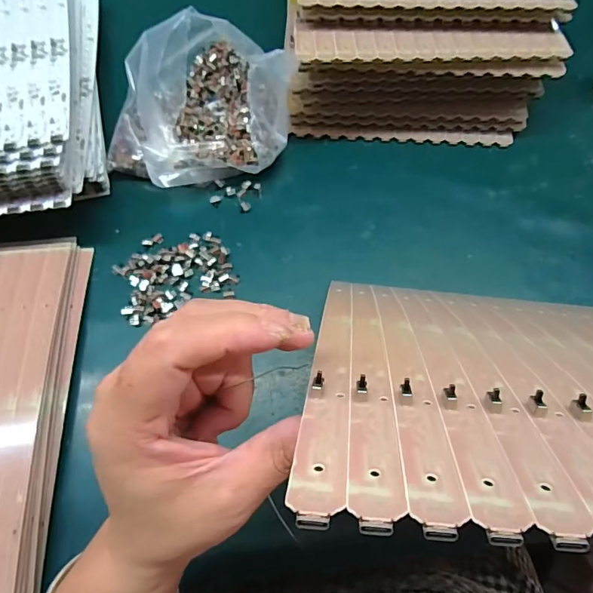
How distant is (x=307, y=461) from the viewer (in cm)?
13.1

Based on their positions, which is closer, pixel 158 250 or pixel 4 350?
pixel 4 350

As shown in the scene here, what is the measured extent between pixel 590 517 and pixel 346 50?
0.39 m

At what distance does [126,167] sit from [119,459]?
34.5cm

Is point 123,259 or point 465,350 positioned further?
point 123,259

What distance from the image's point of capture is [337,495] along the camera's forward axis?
118 millimetres

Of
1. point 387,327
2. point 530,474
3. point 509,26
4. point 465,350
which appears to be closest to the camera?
point 530,474

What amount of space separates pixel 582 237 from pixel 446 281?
0.467 ft

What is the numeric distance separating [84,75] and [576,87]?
50.7 centimetres

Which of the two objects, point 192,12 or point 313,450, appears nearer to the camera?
point 313,450

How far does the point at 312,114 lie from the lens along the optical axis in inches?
17.27

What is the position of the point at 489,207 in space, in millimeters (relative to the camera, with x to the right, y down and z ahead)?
(187, -85, 409)

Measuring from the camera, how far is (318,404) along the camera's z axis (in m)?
0.16

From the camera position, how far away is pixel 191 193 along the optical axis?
0.43 metres

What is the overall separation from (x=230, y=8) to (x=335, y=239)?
33.1 centimetres

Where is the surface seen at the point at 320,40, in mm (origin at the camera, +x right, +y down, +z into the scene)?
(23, -219, 393)

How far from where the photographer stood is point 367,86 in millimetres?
411

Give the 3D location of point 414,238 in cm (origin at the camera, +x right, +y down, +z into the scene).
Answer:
(11.2, -5.3, 40.1)

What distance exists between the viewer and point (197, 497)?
16.6cm

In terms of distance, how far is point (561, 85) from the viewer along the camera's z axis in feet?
1.48

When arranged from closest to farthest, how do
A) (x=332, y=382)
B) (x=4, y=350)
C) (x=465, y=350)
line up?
(x=332, y=382) → (x=465, y=350) → (x=4, y=350)

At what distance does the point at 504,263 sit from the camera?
1.266ft

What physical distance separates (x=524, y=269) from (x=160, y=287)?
0.33m
